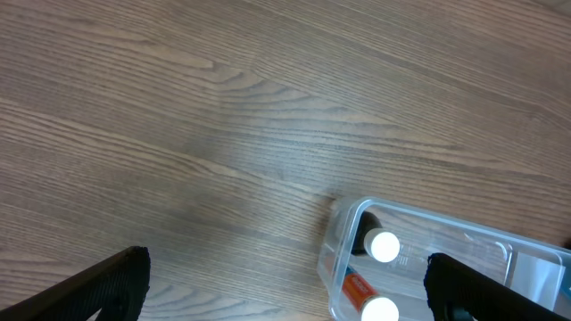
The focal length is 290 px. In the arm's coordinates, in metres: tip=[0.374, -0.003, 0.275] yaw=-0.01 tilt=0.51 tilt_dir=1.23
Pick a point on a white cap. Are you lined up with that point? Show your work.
White cap: at (381, 241)
Going straight down, the gripper lands at: (246, 191)
Gap right in the picture ≈ 0.125 m
Gap up in the picture ≈ -0.039 m
Picture right, in the arm's axes = (cos(yaw), sin(yaw)) = (cos(-0.01), sin(-0.01)) = (1.000, -0.010)
Picture up, in the arm's axes = (-sin(yaw), cos(yaw)) = (0.010, 1.000)
Move = gap right × picture right + gap up × picture up = 0.125 × (1.000, -0.010) + (-0.039) × (0.010, 1.000) = (0.125, -0.040) m
Target = tip + move = (0.374, -0.003) + (0.125, -0.040) = (0.499, -0.043) m
Distance to move = √(0.125² + (-0.040)²) = 0.131 m
Lined up (within 0.02 m)? 0.131 ≥ 0.02, so no
